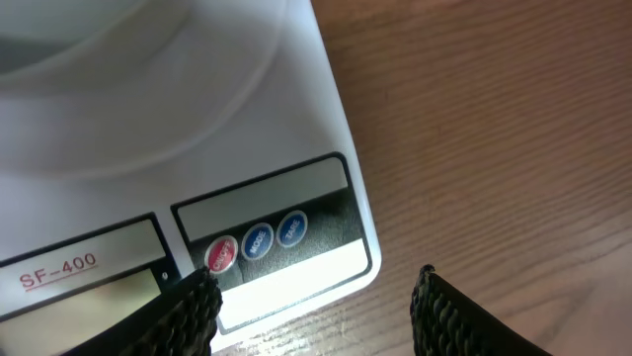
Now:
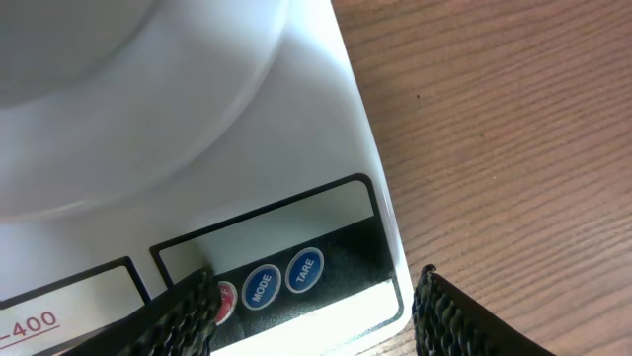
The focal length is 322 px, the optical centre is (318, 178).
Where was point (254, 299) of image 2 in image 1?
[251, 251]
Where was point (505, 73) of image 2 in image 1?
[458, 77]
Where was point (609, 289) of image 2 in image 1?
[544, 258]
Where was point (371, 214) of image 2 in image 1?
[346, 184]
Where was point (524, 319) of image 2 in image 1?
[474, 282]
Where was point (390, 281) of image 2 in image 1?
[361, 240]
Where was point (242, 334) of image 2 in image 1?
[241, 280]
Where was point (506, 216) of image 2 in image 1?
[459, 195]
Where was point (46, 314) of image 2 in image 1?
[89, 256]
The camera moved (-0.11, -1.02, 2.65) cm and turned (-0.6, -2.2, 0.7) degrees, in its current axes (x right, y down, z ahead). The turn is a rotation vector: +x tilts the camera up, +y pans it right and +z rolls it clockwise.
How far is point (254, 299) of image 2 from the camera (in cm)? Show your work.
Match in image 1: (251, 251)
Lens distortion: small
With the camera's turn undone = (251, 251) rotated by (0.6, 2.2, -0.7) degrees = (265, 248)
Shift in y = 248 - 299 = -51 px
Pixels from centre = 248 - 178 = 70 px
Depth = (focal length * move down - pixels from centre * move ahead) / shift = (322 * (-1.02) - 70 * 2.65) / (-51) = (-328.44 - 185.5) / (-51) = -513.94 / (-51) = 10.1 cm
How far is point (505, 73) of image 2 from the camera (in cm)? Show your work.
Match in image 1: (458, 77)
Lens distortion: small
With the camera's turn undone = (458, 77) rotated by (0.6, 2.2, -0.7) degrees = (472, 70)
Shift in x = 472 - 505 = -33 px
Pixels from centre = 472 - 318 = 154 px
Depth = (focal length * move right - pixels from centre * move ahead) / shift = (322 * (-0.11) - 154 * 2.65) / (-33) = (-35.42 - 408.1) / (-33) = -443.52 / (-33) = 13.4 cm
